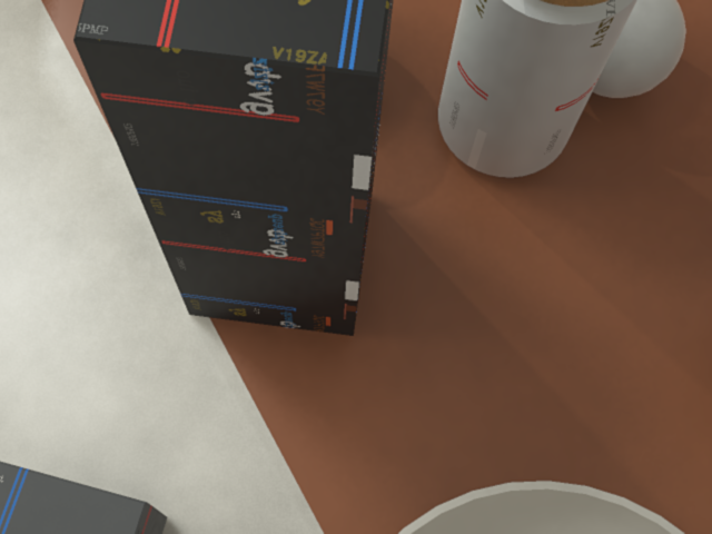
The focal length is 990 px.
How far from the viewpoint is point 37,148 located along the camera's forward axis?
1.544 ft

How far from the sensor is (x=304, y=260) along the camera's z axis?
0.359 meters

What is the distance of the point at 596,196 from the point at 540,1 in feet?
0.476

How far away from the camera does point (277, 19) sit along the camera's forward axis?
0.240 meters

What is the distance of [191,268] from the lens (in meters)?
0.383

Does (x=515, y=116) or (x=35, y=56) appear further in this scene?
(x=35, y=56)

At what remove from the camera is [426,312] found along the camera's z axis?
447 mm

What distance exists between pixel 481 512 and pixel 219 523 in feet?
0.364

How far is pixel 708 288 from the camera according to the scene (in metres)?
0.455

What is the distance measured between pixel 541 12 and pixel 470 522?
0.193m

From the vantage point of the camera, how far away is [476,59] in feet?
1.293

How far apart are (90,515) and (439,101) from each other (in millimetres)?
246

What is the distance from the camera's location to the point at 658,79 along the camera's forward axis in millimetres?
457

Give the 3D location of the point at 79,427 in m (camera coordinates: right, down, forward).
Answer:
(-0.120, 0.070, 0.424)

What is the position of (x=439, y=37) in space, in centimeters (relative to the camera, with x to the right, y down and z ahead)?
(4.2, -11.6, 49.8)

